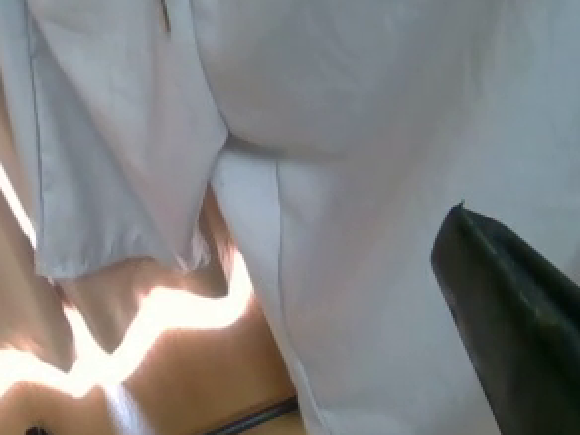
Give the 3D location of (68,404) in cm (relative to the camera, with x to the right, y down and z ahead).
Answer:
(-32.8, 27.8, 90.4)

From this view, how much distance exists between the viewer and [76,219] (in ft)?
2.331

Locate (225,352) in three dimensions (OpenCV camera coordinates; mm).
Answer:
(-97, 200, 950)

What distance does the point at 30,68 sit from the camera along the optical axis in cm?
56.1

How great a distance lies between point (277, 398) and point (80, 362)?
11.90 inches

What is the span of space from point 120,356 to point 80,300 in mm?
128

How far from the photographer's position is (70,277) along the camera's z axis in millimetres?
772

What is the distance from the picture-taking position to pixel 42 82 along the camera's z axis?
1.895 feet

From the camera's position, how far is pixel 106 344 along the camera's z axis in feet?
3.012

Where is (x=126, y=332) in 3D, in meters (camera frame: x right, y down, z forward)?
(-0.242, 0.170, 0.923)

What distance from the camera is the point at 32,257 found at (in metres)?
0.778

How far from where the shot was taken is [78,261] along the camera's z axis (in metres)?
0.759

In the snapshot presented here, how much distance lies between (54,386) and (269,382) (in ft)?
1.061

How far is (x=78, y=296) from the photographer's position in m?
0.849

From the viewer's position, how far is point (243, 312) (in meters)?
0.995

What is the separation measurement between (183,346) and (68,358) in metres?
0.177
